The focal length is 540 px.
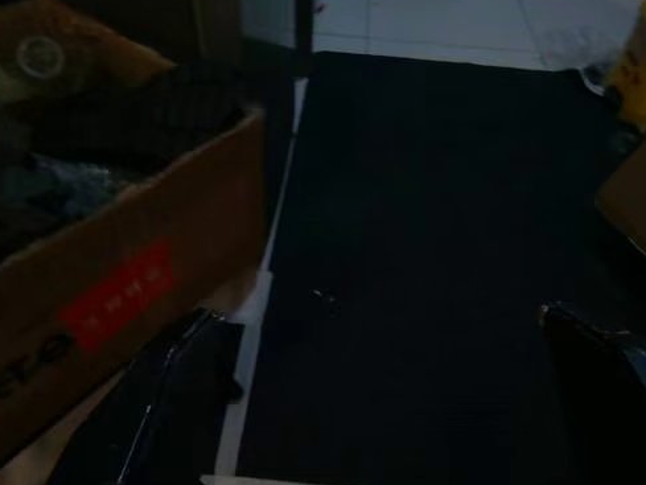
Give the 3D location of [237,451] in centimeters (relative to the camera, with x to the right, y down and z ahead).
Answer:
(-13.4, 32.7, 84.8)

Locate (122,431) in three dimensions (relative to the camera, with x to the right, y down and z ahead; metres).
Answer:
(-0.026, 0.025, 0.072)

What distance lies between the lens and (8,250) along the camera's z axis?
1.270 ft

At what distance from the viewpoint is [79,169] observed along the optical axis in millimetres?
490

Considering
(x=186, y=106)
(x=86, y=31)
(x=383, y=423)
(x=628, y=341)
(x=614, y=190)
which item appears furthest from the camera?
(x=614, y=190)

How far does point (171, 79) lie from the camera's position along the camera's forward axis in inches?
19.12

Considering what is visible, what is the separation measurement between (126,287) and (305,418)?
20.51 inches

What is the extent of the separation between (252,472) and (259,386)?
0.144 meters

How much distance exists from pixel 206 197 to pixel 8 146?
0.487 ft

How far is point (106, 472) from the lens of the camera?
6.7 cm

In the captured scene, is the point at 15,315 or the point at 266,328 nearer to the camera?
the point at 15,315

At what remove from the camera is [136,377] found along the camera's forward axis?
8.2 cm

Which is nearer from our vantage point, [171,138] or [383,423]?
[171,138]

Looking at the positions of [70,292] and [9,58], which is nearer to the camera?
[70,292]

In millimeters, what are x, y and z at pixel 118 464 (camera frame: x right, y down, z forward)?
(-25, 28, 68)

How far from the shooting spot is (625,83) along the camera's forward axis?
55.91 inches

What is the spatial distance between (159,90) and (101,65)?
5.22 inches

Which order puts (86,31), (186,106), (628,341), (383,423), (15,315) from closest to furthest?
(628,341) → (15,315) → (186,106) → (86,31) → (383,423)

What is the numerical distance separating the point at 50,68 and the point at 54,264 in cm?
18.3

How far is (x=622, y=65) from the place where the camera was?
1.445 metres

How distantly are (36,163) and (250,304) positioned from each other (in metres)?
0.659

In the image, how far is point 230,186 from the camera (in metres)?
0.489

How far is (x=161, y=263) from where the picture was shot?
46.7 centimetres
